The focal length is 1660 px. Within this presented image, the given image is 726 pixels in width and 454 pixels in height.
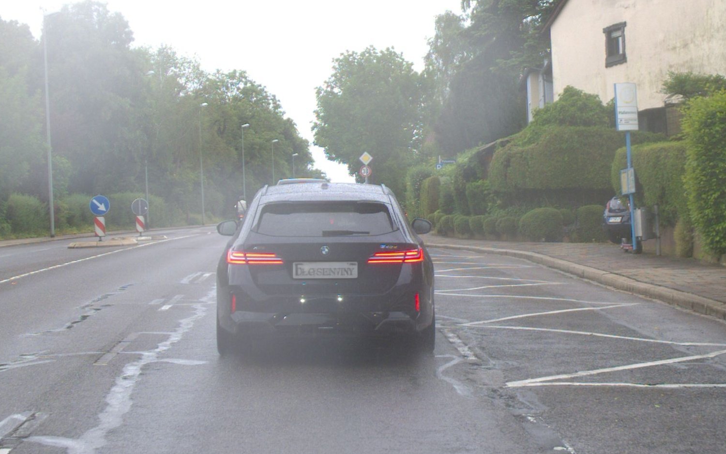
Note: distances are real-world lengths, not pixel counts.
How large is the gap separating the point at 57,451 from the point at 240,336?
3946 millimetres

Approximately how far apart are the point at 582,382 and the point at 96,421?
3750 mm

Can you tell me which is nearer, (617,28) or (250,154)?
(250,154)

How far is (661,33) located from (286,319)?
36591 millimetres

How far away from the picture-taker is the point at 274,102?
13.2 meters

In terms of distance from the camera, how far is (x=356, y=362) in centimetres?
1317

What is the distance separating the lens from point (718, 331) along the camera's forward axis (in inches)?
651

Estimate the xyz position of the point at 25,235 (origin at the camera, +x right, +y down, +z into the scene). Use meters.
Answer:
(-15.00, 0.38, 73.59)

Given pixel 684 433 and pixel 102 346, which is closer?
pixel 684 433

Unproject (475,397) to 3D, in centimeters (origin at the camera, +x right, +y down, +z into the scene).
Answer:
(77, 116, 1142)

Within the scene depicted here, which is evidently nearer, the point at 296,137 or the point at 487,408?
the point at 487,408

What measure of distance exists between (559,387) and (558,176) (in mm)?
30515

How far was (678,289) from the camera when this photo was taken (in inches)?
870

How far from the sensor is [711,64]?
45.5 meters

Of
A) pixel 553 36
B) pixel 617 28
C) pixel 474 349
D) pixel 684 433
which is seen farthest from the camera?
pixel 553 36

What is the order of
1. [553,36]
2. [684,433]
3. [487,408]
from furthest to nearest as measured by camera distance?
[553,36] > [487,408] > [684,433]

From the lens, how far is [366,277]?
519 inches

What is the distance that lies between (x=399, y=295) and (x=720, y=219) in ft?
47.6

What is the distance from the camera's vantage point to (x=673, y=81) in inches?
1861

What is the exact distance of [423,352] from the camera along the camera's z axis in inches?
522

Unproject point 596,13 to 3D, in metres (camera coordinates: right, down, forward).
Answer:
(7.19, -6.53, 51.16)

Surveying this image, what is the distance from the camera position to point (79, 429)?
33.6 feet

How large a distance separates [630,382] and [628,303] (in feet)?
27.9
